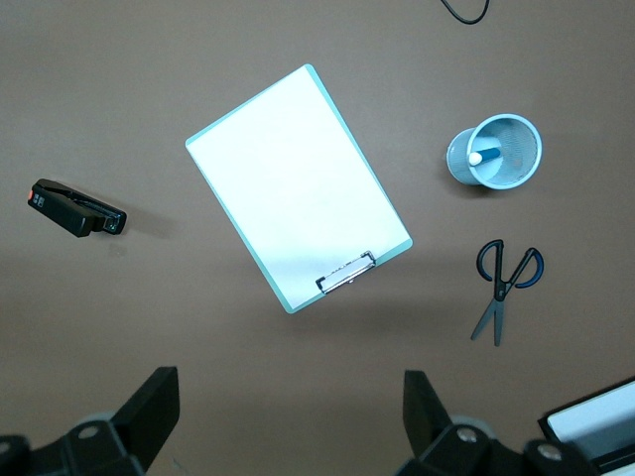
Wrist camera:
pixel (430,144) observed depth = 0.560m.
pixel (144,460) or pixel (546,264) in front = Pixel (144,460).
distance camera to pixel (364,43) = 0.548m.
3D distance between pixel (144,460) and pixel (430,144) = 0.533m.
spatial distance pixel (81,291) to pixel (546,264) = 0.729m.
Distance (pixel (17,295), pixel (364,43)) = 0.679m.
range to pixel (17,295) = 0.626m.
